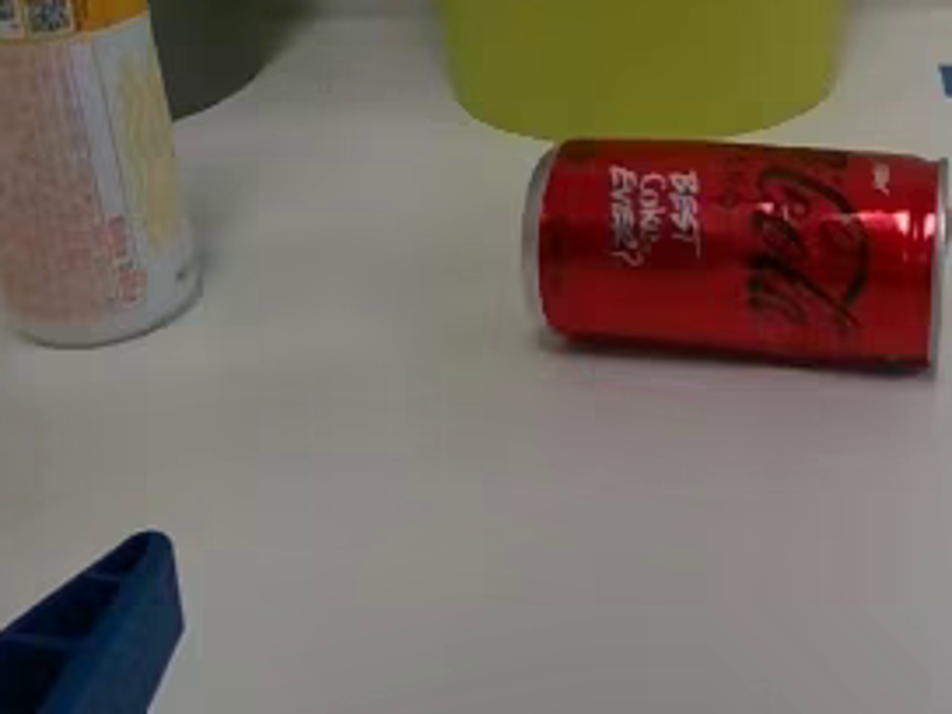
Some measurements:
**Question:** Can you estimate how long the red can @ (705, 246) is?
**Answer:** 0.102 m

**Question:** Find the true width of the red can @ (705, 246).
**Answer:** 0.052 m

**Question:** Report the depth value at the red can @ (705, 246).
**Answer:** 0.336 m

